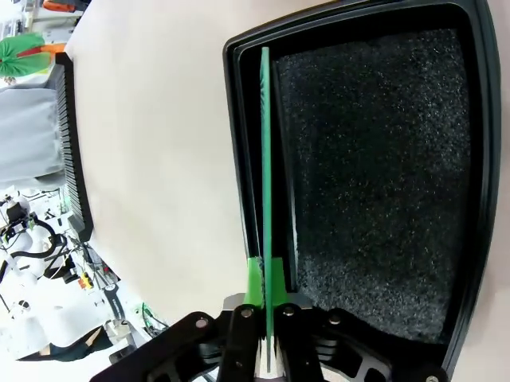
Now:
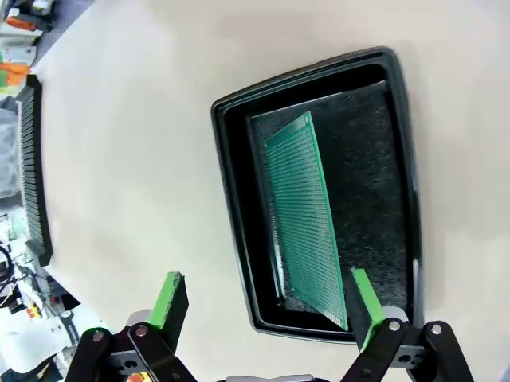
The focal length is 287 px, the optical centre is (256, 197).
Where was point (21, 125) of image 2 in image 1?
[58, 103]
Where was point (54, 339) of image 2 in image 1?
[97, 312]
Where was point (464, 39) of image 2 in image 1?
out of view
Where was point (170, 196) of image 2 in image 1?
[193, 172]
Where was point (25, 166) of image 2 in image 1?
[64, 143]
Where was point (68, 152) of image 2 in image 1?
[99, 127]
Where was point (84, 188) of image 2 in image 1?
[114, 163]
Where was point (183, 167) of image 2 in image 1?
[206, 139]
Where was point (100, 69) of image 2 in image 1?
[121, 38]
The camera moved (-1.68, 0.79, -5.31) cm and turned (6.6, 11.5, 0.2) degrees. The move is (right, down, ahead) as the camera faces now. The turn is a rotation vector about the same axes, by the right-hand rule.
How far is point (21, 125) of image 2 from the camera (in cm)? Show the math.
Same point in image 1: (58, 103)
Lens distortion: too large to triangulate
Estimated depth ≈ 60.3 cm
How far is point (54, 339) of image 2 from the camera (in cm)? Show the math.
Same point in image 1: (97, 312)
Lens distortion: too large to triangulate
Estimated depth ≈ 66.3 cm
